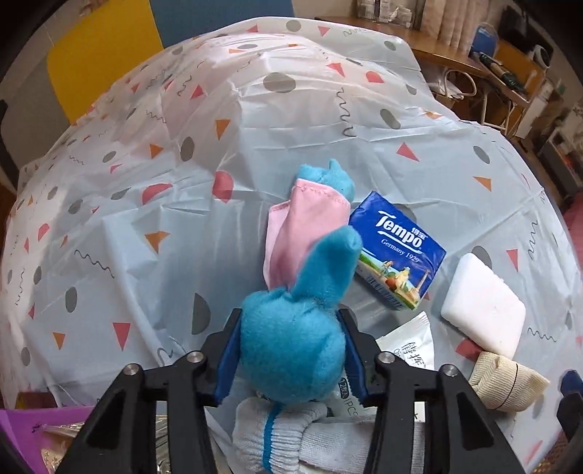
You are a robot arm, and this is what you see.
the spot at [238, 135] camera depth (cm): 15.2
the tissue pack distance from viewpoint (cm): 13.3
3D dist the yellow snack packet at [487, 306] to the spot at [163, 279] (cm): Yellow snack packet not visible.
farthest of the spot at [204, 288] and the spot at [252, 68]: spot at [252, 68]
